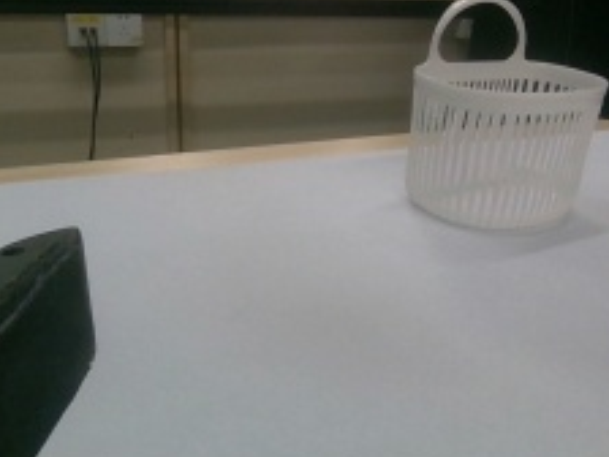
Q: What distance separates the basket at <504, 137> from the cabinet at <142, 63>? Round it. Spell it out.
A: one hundred twenty-nine centimetres
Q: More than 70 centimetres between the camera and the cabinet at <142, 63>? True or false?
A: true
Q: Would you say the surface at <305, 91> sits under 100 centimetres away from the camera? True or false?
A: false
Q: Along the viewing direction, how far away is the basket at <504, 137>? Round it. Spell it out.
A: thirty-six centimetres
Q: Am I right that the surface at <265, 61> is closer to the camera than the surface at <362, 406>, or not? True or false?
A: false
